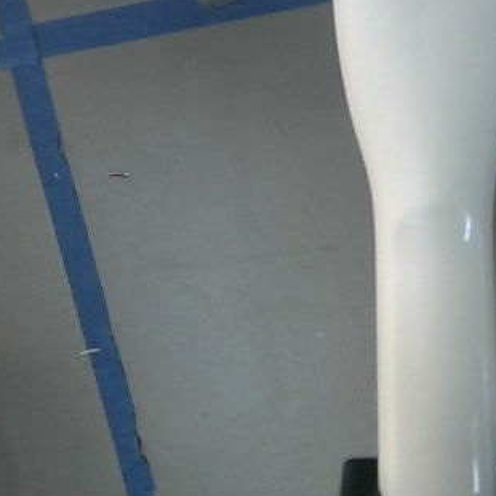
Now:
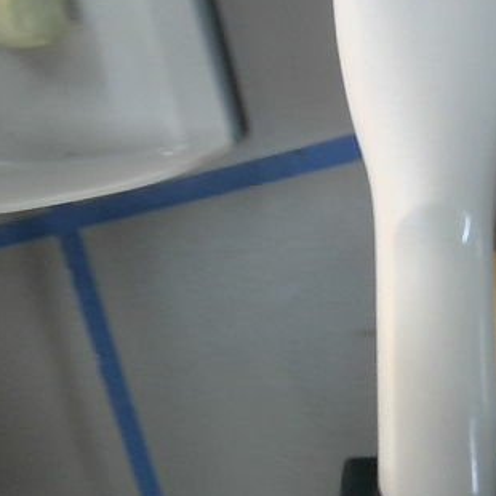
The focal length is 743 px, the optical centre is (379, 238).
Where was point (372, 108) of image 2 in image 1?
moved
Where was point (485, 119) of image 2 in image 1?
moved
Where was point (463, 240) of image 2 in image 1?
moved
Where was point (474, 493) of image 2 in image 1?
moved
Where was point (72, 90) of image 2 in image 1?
out of view
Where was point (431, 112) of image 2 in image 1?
moved
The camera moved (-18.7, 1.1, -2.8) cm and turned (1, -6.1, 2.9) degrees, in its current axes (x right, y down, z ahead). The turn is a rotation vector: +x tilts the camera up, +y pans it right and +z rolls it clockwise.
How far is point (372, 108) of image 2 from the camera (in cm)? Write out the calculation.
In image 1: it moved, so can't triangulate
Depth ≈ 14.3 cm
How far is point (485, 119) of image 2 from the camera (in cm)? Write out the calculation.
In image 1: it moved, so can't triangulate
Depth ≈ 14.1 cm
